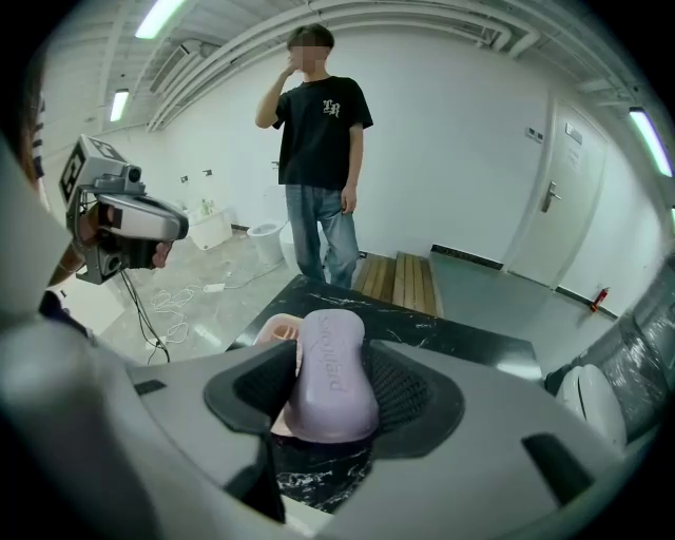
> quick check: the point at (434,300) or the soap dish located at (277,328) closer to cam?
The soap dish located at (277,328)
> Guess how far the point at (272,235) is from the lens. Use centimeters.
157.6 centimetres
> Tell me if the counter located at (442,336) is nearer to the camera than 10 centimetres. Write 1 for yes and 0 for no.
0
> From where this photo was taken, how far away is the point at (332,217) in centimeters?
84.7 centimetres
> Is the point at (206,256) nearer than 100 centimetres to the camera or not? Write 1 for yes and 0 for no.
0
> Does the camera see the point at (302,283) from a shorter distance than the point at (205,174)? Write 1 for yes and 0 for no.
1
